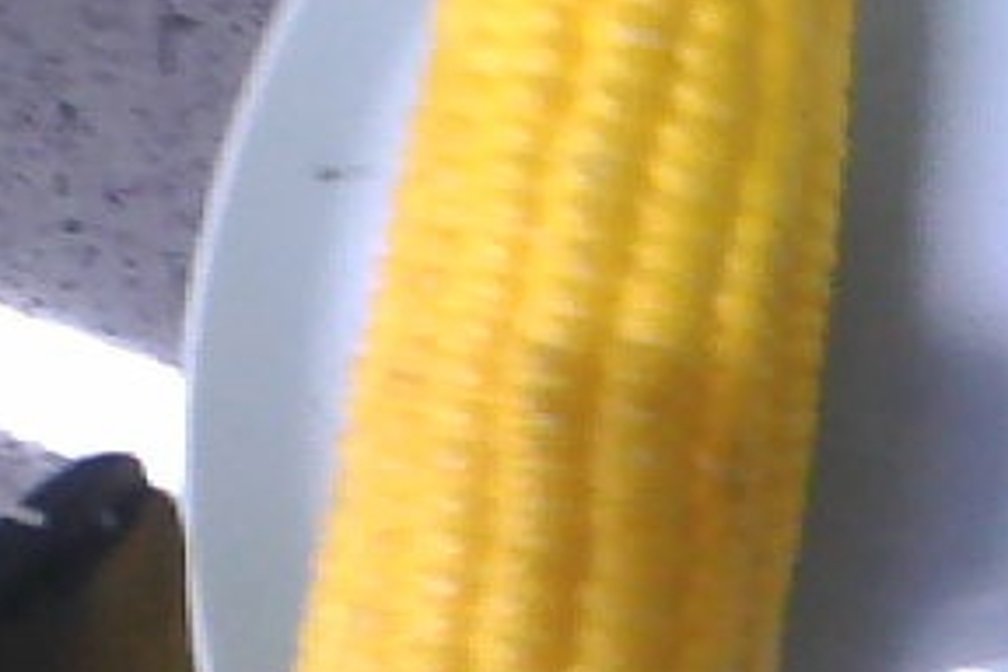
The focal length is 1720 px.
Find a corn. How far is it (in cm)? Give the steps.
Location: (558, 554)
Endpoints: (410, 147), (836, 212)
Apparent size = √((836 − 410)² + (212 − 147)²) = 431 px
Physical size ≈ 4.5 cm
Distance = focal length × physical size ÷ apparent size = 1720 × 4.5 ÷ 431 = 18.0 cm
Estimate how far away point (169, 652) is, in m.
0.11
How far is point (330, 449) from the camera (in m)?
0.22
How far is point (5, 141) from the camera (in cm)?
27.2
